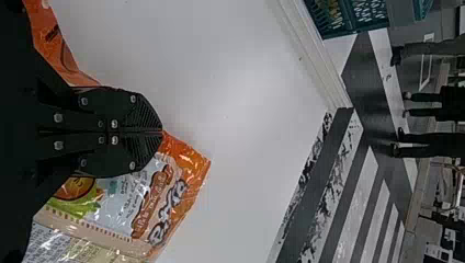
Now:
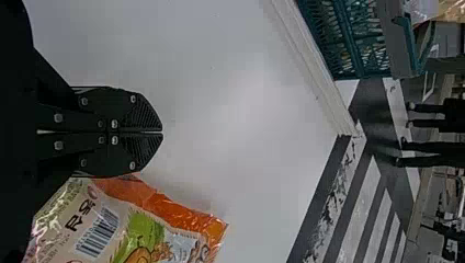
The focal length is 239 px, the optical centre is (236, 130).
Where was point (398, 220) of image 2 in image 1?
[396, 211]
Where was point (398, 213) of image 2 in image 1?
[396, 204]
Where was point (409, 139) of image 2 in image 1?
[406, 130]
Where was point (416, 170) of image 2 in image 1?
[413, 161]
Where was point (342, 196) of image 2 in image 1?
[339, 188]
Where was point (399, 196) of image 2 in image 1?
[397, 187]
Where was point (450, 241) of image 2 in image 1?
[447, 230]
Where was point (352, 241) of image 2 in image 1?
[351, 233]
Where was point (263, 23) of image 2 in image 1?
out of view
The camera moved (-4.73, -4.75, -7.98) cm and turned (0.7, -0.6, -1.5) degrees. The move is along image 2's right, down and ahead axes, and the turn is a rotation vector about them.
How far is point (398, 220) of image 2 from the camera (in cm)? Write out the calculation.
Same point in image 1: (396, 211)
Lens distortion: small
Corrected for the turn = (396, 211) rotated by (-0.7, 0.6, 1.5) degrees = (398, 219)
Shift in y = 219 - 220 = -1 px, too small to triangulate
Depth by eye ≈ 429.2 cm
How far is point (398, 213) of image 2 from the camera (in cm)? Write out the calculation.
Same point in image 1: (396, 204)
Lens distortion: small
Corrected for the turn = (396, 204) rotated by (-0.7, 0.6, 1.5) degrees = (398, 212)
Shift in y = 212 - 213 = -1 px, too small to triangulate
Depth by eye ≈ 423.4 cm
